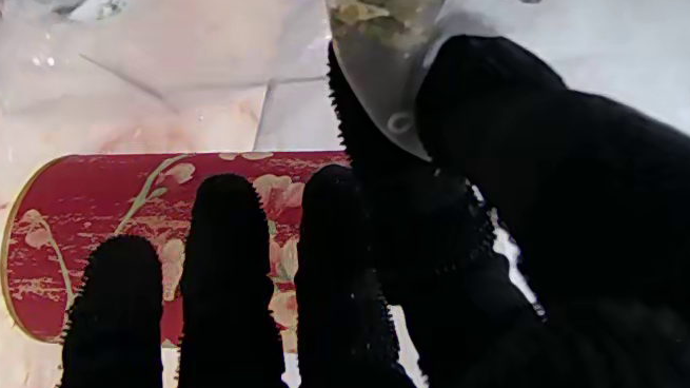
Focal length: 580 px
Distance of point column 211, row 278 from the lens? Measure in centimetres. 14.0 cm
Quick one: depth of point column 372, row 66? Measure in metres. 0.103 m
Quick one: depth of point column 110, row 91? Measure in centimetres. 38.3 cm
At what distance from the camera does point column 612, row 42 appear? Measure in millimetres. 591 mm
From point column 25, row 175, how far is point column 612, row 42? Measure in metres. 0.554 m
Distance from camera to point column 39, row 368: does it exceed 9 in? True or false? true
